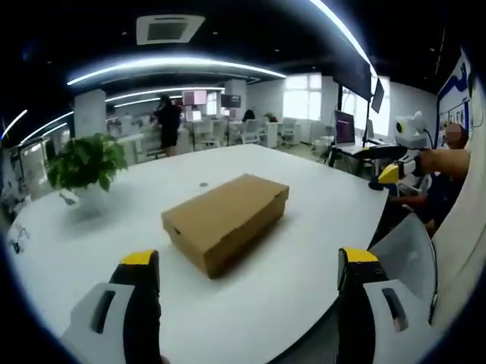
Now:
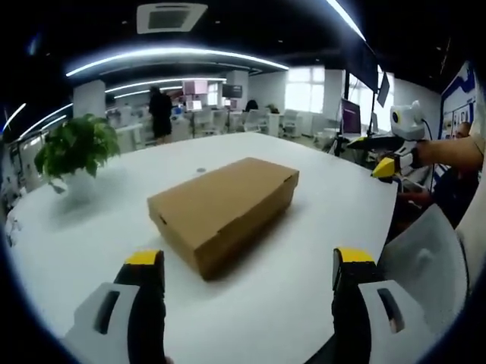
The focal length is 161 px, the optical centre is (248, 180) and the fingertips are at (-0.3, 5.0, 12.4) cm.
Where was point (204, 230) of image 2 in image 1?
[211, 238]
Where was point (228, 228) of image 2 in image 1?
[229, 236]
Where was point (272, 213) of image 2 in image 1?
[266, 223]
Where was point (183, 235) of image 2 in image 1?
[194, 242]
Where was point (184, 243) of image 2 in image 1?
[195, 248]
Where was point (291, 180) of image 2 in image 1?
[281, 195]
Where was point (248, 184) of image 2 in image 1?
[245, 200]
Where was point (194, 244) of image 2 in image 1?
[203, 249]
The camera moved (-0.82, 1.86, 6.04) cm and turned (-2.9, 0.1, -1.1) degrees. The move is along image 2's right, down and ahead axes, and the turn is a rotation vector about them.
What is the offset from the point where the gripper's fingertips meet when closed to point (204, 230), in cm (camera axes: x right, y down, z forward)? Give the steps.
Same point in image 1: (211, 238)
Lens distortion: small
Without the rotation = (211, 238) rotated by (2.9, -0.1, 1.1) degrees = (210, 228)
Parallax in x = 210 - 204 = 6 px, too small to triangulate
Depth by eye: about 19.3 cm
Right of the camera: about -5.6 cm
Down from the camera: about 6.4 cm
Offset = (right, down, depth) - fingertips = (-5.6, 6.4, 19.3) - (-0.3, 5.0, 12.4) = (-5.3, 1.4, 6.9) cm
If I closed now, would that point be between the fingertips? no
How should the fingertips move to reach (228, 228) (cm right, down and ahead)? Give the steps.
Same point in image 1: (229, 236)
Lens distortion: small
Without the rotation = (229, 236) rotated by (2.9, -0.1, 1.1) degrees = (228, 227)
Parallax in y = 227 - 228 = -1 px, too small to triangulate
Depth by eye: about 20.9 cm
Right of the camera: about -2.8 cm
Down from the camera: about 6.5 cm
Offset = (right, down, depth) - fingertips = (-2.8, 6.5, 20.9) - (-0.3, 5.0, 12.4) = (-2.5, 1.5, 8.5) cm
If I closed now, would that point be between the fingertips? no
